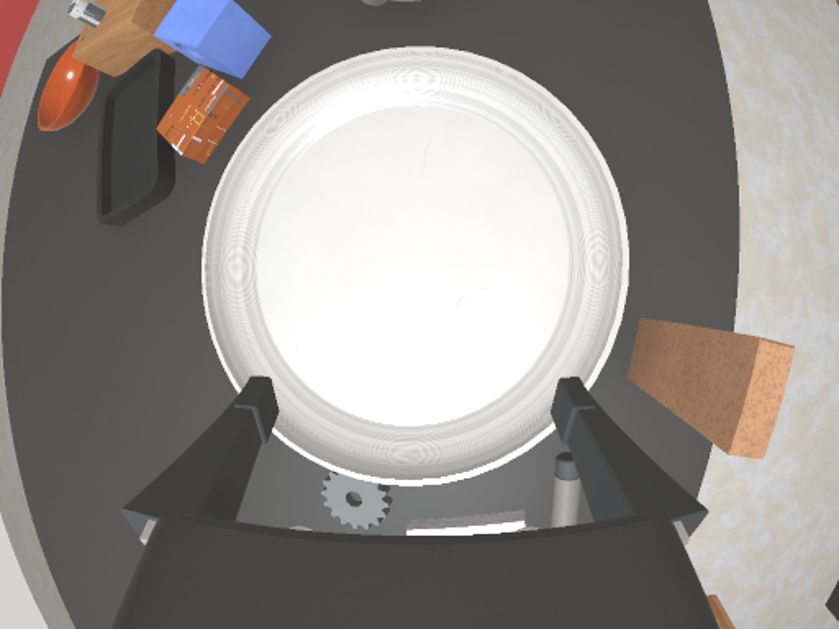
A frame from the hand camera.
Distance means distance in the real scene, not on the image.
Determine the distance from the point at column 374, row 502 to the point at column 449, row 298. 143 millimetres.
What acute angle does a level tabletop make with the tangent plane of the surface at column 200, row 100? 0 deg.
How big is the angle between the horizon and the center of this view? 77 deg.
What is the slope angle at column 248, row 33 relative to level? 90 deg.
